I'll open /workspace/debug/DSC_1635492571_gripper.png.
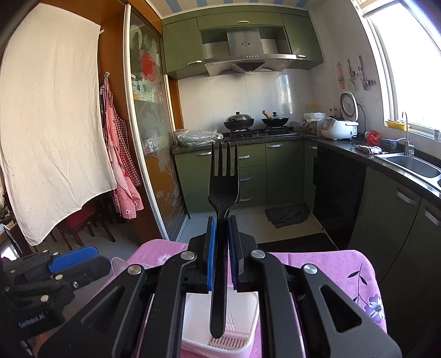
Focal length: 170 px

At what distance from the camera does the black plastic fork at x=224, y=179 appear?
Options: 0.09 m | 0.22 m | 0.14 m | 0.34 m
0.14 m
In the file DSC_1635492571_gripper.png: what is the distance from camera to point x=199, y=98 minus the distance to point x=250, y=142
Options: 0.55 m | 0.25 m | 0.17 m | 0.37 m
0.37 m
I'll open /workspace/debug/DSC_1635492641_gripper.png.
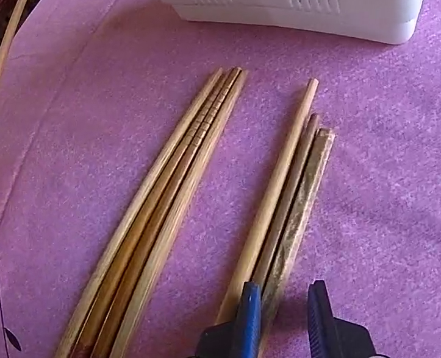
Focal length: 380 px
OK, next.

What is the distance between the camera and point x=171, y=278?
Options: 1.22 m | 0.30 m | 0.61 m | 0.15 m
0.15 m
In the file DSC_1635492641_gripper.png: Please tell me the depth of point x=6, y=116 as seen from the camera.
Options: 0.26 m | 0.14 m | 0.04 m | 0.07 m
0.26 m
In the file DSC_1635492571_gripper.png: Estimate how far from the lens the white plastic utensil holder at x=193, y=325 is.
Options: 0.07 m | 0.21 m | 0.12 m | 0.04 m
0.21 m
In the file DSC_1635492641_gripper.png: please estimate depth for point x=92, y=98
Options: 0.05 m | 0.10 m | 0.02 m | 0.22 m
0.22 m
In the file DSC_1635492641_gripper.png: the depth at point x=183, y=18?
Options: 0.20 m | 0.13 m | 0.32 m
0.20 m
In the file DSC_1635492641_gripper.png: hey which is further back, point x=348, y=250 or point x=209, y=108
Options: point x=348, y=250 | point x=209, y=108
point x=209, y=108
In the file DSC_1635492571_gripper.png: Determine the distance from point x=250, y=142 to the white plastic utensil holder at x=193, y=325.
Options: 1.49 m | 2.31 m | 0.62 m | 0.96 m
1.49 m
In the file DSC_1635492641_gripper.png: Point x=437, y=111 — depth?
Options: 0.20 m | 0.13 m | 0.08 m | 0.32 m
0.13 m
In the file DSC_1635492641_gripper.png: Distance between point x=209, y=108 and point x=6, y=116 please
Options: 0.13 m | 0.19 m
0.19 m
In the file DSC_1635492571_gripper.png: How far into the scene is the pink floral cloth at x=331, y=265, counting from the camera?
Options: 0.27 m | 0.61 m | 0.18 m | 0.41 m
0.27 m
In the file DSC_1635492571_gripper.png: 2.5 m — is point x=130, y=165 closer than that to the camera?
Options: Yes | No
Yes
